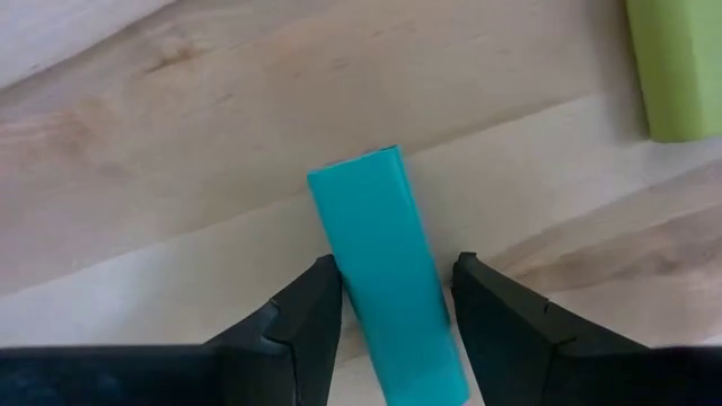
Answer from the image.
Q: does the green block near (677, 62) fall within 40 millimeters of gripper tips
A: No.
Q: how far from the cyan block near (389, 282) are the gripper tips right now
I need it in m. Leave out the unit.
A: 0.016
